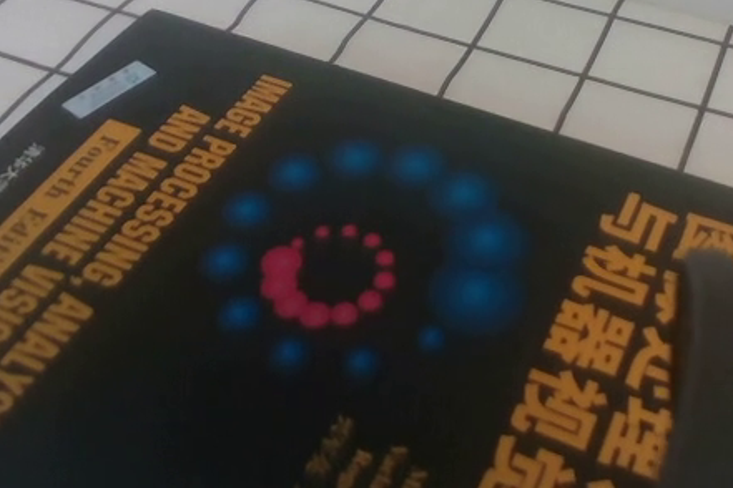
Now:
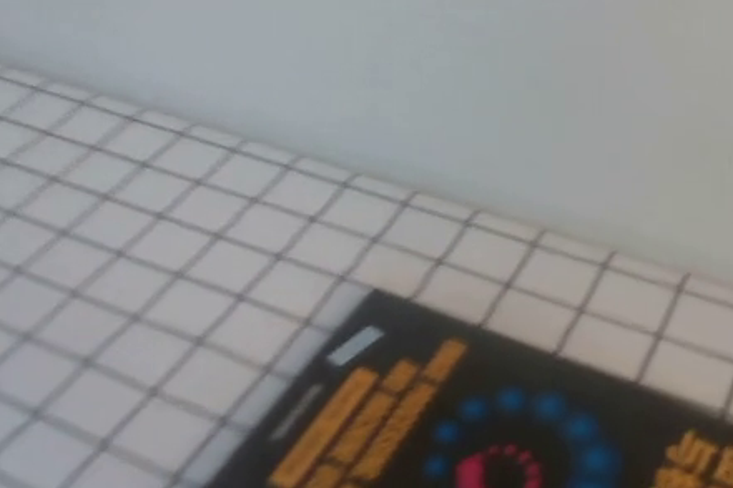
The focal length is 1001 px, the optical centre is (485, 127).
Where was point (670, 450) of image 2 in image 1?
[606, 221]
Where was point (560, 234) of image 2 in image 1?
out of view
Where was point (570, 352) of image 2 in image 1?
[455, 102]
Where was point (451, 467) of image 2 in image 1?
[251, 260]
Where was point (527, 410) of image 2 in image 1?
[381, 173]
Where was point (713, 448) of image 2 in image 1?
[671, 217]
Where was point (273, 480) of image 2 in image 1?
out of view
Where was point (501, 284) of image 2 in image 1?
[356, 17]
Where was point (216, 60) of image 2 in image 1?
out of view
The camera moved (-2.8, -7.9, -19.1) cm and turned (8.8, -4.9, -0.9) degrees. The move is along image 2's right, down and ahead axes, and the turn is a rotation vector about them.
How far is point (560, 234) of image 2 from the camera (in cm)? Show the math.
Same point in image 1: out of view, so can't triangulate
Depth by eye ≈ 65.2 cm
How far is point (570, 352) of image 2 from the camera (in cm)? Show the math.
Same point in image 1: (455, 102)
Lens distortion: small
Without the rotation = (455, 102) rotated by (-8.8, 4.9, 0.9) degrees = (540, 257)
Parallax in y = 257 - 352 = -95 px
Pixels from centre = 257 - 127 = 130 px
Depth = (focal length × move down - pixels from centre × move ahead) / parallax = (1001 × (-7.9) - 130 × (-19.1)) / (-95) = (-7907.9 - (-2483)) / (-95) = -5424.9 / (-95) = 57.1 cm
